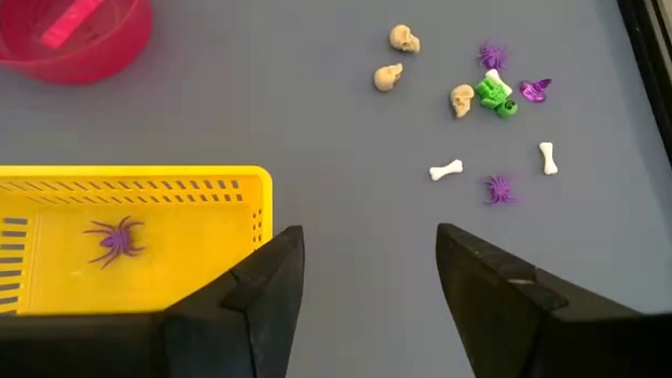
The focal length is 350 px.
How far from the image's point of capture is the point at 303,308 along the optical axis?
0.223 m

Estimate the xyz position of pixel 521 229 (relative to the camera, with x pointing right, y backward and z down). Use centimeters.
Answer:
(13.6, -25.9, 3.0)

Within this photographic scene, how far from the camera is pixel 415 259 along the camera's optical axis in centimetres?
24.1

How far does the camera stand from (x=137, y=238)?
214 mm

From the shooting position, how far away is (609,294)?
26.0 cm

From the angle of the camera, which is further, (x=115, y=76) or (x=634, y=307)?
(x=634, y=307)

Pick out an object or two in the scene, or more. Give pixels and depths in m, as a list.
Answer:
- purple spider (119, 241): 0.212 m

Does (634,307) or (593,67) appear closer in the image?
(634,307)

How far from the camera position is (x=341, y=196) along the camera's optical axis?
24.1cm

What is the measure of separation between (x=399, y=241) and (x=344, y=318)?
6.2cm

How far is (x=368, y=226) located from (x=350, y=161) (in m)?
0.046

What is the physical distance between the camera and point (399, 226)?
0.801 ft

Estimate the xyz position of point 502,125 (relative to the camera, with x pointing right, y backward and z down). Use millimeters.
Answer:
(128, -273, -49)

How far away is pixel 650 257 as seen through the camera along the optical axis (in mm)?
272

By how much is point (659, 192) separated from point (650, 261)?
0.191 ft

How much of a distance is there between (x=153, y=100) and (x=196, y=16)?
0.229ft

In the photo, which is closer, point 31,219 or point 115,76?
point 31,219

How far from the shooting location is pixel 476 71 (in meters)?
0.279
